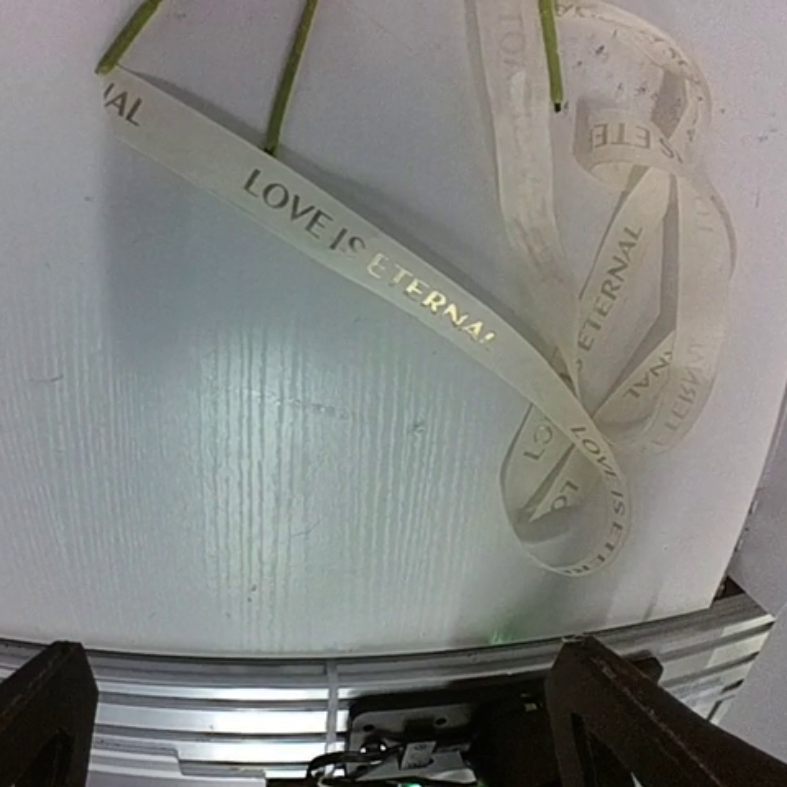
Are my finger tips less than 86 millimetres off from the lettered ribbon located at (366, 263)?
no
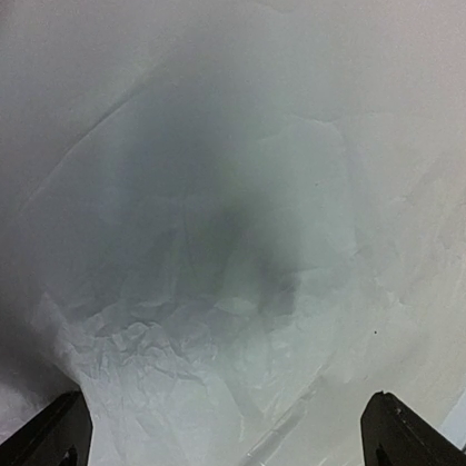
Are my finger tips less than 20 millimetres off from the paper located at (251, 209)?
no
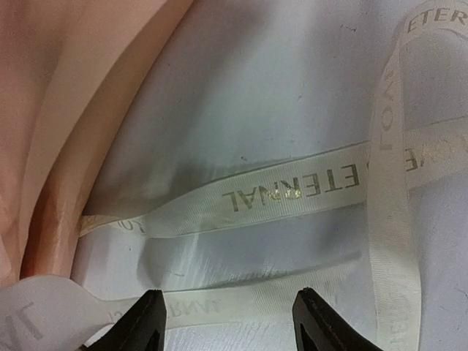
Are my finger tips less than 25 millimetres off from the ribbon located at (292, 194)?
no
